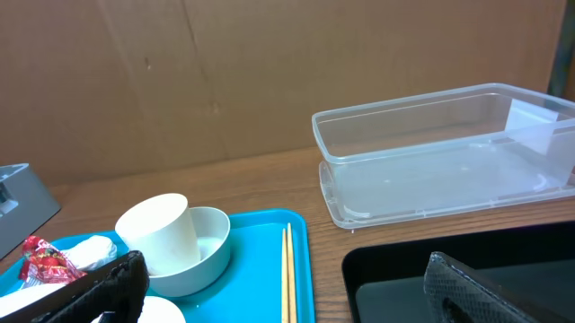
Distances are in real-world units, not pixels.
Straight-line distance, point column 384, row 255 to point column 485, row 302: 23.2 centimetres.
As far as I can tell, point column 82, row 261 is 36.2 centimetres from the camera.
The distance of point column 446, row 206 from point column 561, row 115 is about 18.9 centimetres.
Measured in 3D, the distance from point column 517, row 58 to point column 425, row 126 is 25.2 centimetres.
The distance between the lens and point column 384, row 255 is 28.5 centimetres.
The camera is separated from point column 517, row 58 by 55.4 centimetres.
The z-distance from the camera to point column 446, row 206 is 37.3 centimetres.
